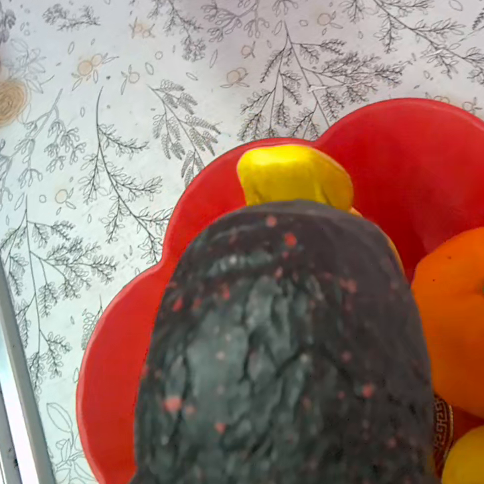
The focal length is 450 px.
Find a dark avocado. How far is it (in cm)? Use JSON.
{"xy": [277, 393], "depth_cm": 5.9}
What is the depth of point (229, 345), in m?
0.060
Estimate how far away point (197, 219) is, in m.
0.212
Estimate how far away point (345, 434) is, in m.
0.060
